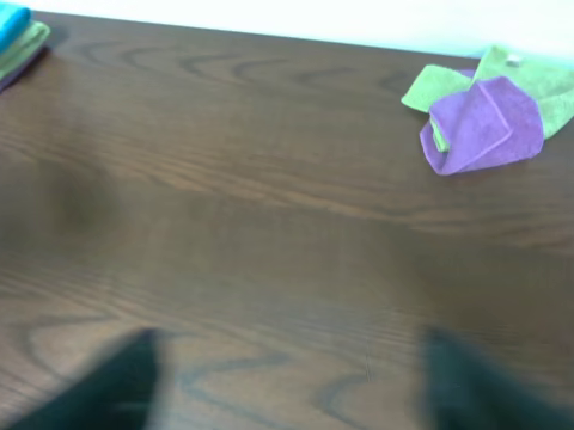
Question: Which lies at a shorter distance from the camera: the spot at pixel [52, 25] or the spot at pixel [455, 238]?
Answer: It's the spot at pixel [455, 238].

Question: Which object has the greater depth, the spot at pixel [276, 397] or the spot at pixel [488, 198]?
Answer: It's the spot at pixel [488, 198].

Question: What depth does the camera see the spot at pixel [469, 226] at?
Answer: I'd estimate 47.1 centimetres.

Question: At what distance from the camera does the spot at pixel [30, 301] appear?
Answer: The depth is 44.2 centimetres.

